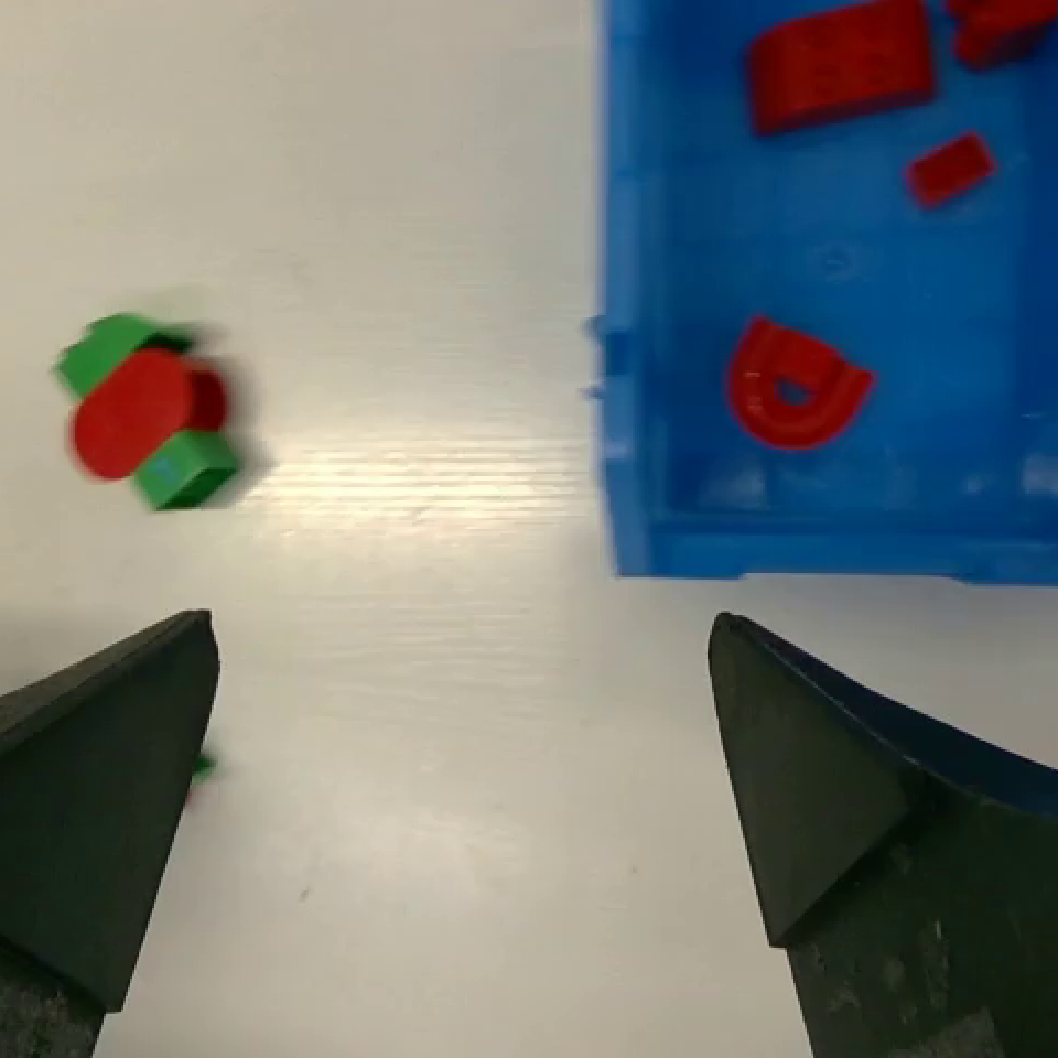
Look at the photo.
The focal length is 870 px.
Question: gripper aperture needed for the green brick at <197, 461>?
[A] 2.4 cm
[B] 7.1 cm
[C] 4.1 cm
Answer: C

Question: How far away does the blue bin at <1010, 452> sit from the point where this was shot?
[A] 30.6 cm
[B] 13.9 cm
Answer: A

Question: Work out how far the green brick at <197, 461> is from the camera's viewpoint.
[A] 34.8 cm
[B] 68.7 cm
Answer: A

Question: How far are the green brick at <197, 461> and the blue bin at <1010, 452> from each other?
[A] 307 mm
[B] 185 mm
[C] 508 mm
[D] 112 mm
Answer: A

